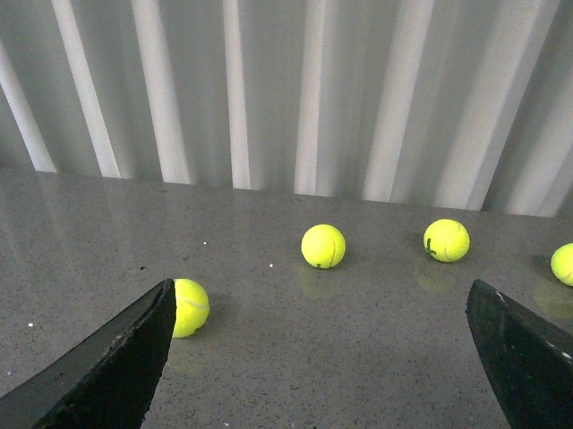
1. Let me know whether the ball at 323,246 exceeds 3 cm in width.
Yes.
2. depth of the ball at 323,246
0.525 m.
